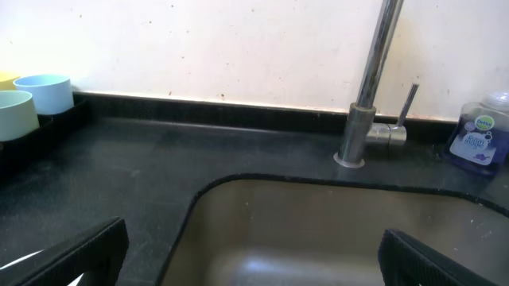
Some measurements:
Which way must the white cup located at (x=18, y=114) move to reach the faucet located at (x=364, y=132), left or right?
Options: right | left
=> right
Would a 53cm advance along the gripper axis move the fingertips beyond the level of the white cup located at (x=18, y=114)?
Options: No | Yes
=> Yes
